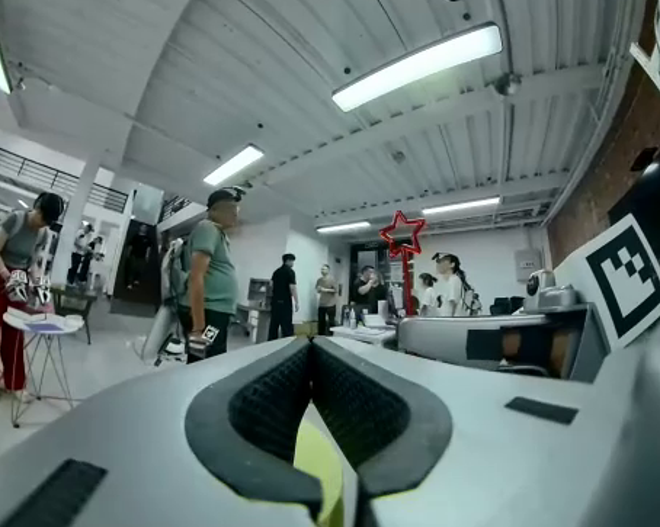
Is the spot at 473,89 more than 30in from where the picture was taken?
Yep.
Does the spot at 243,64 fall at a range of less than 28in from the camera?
Nope.
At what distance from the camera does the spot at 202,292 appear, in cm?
Roughly 121.3cm.
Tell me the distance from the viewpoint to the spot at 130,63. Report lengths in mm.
Roughly 1045mm.
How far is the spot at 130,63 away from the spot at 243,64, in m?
Roughly 1.188m.
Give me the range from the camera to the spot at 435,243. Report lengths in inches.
Roughly 207.5in.
